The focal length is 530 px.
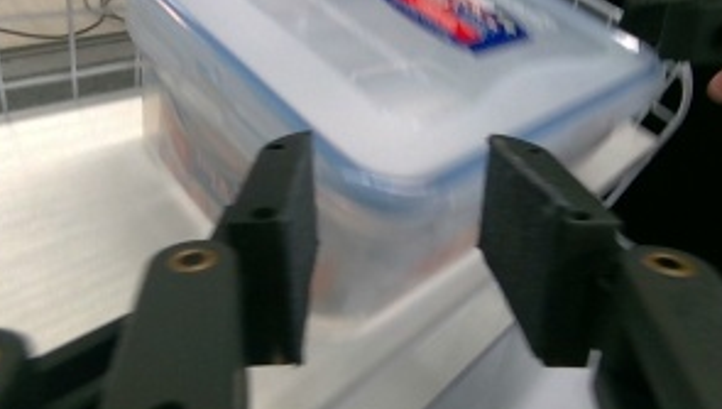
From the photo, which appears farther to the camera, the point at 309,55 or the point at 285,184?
the point at 309,55

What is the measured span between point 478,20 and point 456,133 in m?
0.08

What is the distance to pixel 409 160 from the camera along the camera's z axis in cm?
12.9

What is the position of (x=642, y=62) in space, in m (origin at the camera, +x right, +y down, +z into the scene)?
(0.120, -0.061, 0.223)

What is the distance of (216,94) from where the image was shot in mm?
146

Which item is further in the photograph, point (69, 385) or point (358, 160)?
point (358, 160)

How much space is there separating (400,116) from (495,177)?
0.04 metres

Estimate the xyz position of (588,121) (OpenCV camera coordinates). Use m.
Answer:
(0.079, -0.029, 0.183)

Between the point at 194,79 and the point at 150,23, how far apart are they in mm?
24

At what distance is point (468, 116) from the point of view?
0.15 meters

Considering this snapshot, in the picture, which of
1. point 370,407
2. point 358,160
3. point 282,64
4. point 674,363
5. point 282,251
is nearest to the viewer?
point 674,363

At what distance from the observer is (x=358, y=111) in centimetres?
13.8

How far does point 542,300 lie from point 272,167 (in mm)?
52

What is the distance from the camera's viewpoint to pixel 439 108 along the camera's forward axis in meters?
0.15

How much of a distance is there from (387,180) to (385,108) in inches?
1.13

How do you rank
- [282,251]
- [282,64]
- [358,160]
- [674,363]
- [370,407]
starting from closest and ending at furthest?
[674,363], [282,251], [358,160], [282,64], [370,407]

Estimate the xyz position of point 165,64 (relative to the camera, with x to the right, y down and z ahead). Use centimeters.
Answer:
(-5.9, -4.2, 16.0)

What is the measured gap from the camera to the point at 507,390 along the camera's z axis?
0.41 meters

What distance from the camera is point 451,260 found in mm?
191

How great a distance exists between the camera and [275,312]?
0.09 metres

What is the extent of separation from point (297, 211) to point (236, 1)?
0.10m

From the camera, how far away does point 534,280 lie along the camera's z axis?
8.9cm

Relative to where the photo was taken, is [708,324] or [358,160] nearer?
[708,324]
